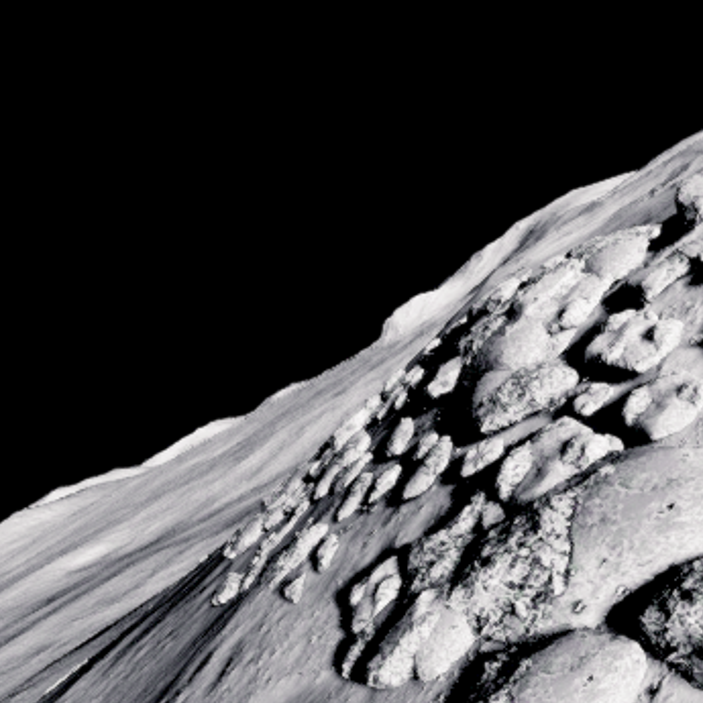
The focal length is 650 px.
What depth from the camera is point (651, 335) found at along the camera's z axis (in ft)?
24.0

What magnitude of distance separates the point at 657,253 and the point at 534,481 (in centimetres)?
504

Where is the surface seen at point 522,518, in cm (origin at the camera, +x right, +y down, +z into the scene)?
(171, 167, 618)

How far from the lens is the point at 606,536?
514 cm

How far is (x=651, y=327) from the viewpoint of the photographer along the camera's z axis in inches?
296

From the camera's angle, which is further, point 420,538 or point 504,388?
point 504,388

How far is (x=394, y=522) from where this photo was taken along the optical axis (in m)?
9.39

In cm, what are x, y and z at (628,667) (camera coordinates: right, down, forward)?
(196, 224, 423)

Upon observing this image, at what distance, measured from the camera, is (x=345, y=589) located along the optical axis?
8.90 m

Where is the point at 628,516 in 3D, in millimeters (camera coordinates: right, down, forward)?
(2315, 1384, 5093)

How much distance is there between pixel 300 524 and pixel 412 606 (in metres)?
7.12

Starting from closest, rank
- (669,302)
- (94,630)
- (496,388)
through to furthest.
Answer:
(669,302)
(496,388)
(94,630)

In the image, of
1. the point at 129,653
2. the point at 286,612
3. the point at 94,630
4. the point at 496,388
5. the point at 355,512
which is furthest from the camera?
the point at 94,630

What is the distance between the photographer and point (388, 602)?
7.31 meters

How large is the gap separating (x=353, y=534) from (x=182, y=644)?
5.88m

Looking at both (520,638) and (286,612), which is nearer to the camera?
(520,638)

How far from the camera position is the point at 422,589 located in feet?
22.0

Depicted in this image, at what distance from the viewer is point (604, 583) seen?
4938 mm

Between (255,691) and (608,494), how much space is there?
18.8ft

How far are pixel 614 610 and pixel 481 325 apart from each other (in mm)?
7059

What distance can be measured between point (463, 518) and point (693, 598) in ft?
10.9

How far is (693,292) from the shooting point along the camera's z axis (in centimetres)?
803

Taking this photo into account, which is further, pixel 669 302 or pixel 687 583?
pixel 669 302
